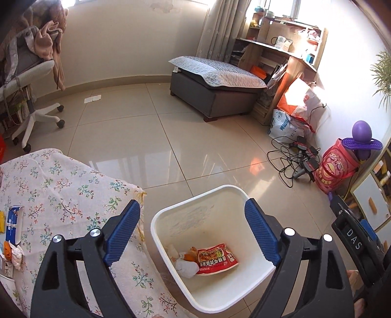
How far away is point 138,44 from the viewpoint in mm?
1122

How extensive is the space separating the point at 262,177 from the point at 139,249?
723 mm

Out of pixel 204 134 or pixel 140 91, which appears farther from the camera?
pixel 140 91

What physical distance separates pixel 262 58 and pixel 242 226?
173.5 cm

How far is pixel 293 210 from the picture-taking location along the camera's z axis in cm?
63.6

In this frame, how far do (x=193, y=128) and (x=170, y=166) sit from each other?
1.187 ft

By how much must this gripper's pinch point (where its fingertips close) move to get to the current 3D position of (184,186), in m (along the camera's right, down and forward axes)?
(-0.033, 0.070, 0.514)

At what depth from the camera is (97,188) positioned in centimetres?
27.1

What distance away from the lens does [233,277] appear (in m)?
0.331

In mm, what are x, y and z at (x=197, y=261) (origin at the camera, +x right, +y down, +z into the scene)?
(14, 303, 386)

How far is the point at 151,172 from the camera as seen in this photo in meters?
0.665

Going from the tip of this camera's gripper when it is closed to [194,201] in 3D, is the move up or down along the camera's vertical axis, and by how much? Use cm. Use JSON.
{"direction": "down", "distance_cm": 4.6}

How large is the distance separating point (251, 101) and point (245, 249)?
1.157m

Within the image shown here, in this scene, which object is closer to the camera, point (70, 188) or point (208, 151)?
point (70, 188)

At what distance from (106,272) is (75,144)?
36.63 inches

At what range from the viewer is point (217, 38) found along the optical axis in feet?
3.655

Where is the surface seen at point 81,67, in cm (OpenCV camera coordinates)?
(-115.7, -98.8, 101.0)

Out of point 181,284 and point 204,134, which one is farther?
point 204,134

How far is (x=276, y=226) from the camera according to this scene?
0.249 feet

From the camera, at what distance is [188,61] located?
0.969 metres

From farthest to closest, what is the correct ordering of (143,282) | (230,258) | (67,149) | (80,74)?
(80,74) → (67,149) → (230,258) → (143,282)

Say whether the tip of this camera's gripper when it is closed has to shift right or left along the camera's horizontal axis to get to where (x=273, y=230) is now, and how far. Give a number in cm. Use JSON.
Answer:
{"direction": "right", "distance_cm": 4.7}

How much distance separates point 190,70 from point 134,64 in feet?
2.652

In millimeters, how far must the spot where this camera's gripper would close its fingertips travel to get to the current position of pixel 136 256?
185

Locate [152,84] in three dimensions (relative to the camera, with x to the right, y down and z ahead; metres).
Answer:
(-0.446, -0.851, 1.452)

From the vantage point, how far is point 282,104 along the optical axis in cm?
100.3

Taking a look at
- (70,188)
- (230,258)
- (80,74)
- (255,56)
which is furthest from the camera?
(255,56)
